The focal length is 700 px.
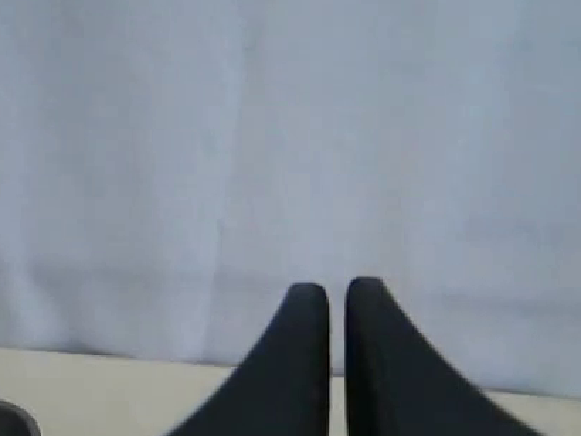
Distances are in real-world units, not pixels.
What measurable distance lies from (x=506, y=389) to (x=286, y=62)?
0.474 m

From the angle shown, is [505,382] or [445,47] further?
[505,382]

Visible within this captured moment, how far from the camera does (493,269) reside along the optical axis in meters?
0.798

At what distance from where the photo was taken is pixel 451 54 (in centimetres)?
70.4

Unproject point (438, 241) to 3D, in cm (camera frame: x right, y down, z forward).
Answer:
(16.8, 2.6, 78.9)

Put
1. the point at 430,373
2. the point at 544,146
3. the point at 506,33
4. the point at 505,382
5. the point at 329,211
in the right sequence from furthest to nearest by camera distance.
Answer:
the point at 505,382 > the point at 329,211 > the point at 544,146 > the point at 506,33 > the point at 430,373

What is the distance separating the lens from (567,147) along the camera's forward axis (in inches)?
28.90

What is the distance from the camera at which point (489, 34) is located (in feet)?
2.274

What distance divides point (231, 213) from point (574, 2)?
42.4 centimetres

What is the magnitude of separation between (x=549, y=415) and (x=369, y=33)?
483 millimetres

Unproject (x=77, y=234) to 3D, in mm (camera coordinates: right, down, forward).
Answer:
(-249, 18, 829)

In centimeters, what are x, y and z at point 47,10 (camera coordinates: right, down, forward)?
(-25.1, -21.5, 72.0)

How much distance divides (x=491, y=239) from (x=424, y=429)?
743 mm

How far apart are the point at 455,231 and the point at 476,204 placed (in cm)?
3.9

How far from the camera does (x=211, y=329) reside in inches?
33.93

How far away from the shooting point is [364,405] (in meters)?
0.092

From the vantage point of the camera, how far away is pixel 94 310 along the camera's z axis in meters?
0.867

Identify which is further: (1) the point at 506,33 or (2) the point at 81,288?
(2) the point at 81,288

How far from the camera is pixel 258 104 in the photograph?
29.32 inches

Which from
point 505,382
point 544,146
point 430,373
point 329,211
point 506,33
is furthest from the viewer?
point 505,382

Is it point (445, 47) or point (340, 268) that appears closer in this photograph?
point (445, 47)

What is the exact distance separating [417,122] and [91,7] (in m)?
0.360

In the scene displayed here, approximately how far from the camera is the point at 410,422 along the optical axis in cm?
7.3
